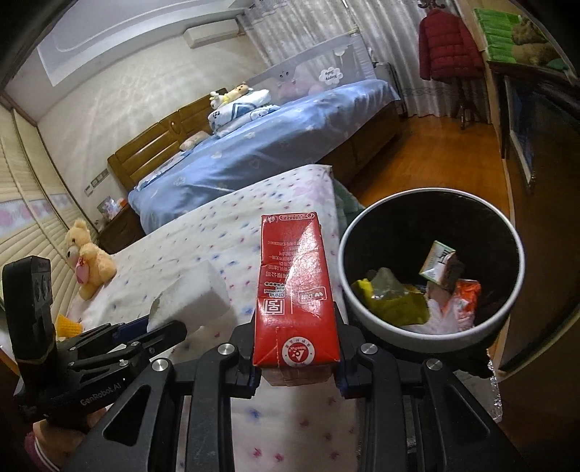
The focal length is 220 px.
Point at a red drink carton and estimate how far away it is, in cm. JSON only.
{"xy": [295, 286], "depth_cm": 9.3}
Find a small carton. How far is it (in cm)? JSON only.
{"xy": [440, 267], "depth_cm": 21.4}
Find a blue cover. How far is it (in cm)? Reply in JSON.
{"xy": [253, 153], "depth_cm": 65.2}
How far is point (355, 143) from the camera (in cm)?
101.8
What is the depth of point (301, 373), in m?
0.079
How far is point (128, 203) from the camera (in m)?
1.640
